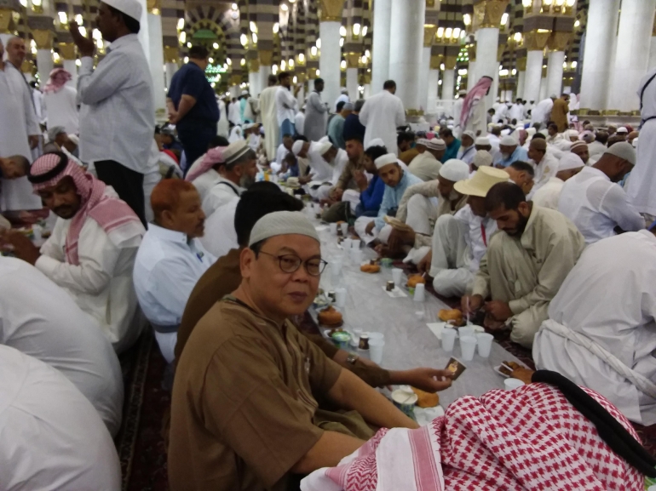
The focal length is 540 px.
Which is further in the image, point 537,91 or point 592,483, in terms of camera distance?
point 537,91

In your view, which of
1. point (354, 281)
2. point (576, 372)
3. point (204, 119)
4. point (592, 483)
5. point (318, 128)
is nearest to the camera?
point (592, 483)

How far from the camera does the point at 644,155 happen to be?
4.48 metres

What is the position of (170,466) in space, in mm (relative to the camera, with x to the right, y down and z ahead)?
(-374, 527, 1289)

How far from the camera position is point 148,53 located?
785 centimetres

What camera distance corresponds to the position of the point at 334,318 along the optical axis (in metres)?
2.72

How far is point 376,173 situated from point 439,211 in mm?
905

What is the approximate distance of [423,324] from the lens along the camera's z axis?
282 centimetres

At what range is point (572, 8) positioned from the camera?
13375mm

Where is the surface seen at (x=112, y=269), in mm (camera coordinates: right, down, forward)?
(-998, 110, 2504)

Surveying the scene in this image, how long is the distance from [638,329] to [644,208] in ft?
9.23

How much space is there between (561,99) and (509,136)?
5.18m

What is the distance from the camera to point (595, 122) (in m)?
9.76

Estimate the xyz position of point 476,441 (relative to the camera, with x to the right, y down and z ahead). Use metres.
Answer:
(0.22, 0.30, 0.82)

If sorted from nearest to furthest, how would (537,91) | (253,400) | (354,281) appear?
(253,400), (354,281), (537,91)

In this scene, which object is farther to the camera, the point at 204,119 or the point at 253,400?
the point at 204,119

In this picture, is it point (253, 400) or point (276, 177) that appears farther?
point (276, 177)

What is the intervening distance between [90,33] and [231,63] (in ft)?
28.6

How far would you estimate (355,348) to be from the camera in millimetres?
2467

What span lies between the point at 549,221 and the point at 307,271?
1846 millimetres

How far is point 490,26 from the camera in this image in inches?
379

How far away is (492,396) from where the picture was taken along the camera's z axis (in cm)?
90

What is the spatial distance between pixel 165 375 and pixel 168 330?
1.02 ft
